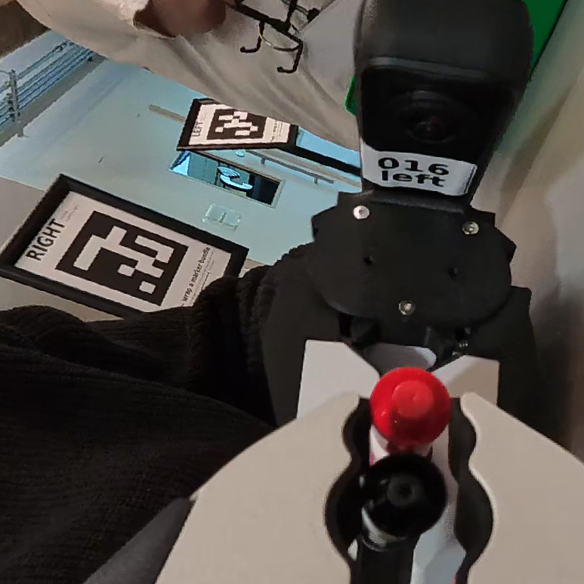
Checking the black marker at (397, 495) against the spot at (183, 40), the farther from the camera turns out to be the spot at (183, 40).
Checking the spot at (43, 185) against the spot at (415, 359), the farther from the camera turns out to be the spot at (43, 185).
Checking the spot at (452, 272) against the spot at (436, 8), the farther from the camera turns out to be the spot at (452, 272).
